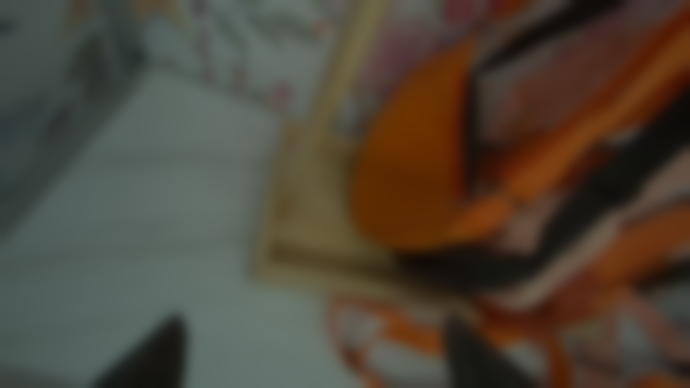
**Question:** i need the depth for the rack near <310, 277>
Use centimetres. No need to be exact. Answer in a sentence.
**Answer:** The rack near <310, 277> appears at a camera distance of 31 cm.

